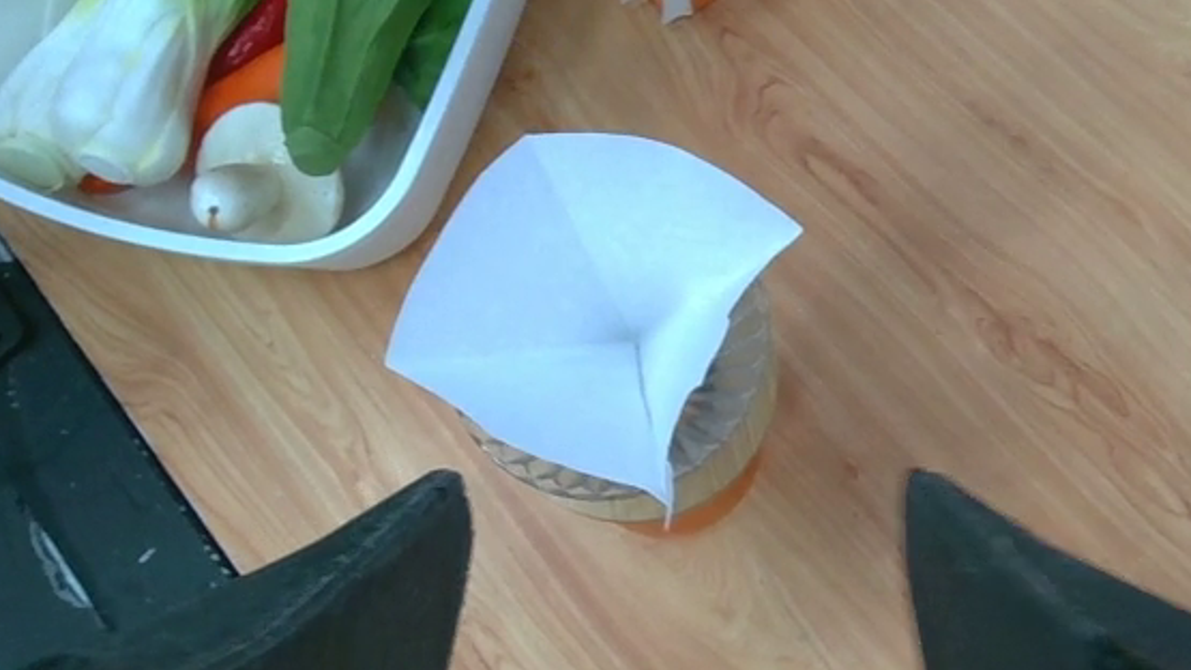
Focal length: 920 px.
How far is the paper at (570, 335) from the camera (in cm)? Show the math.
Actual size ≈ 8.9 cm
Opposite edges: (520, 447), (659, 142)
Apparent size = √((659 − 520)² + (447 − 142)²) = 335 px
Depth = focal length × actual size / apparent size = 920 × 8.9 / 335 = 24.4 cm
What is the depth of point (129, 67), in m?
0.437
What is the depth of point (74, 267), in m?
0.505
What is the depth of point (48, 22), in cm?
49.9
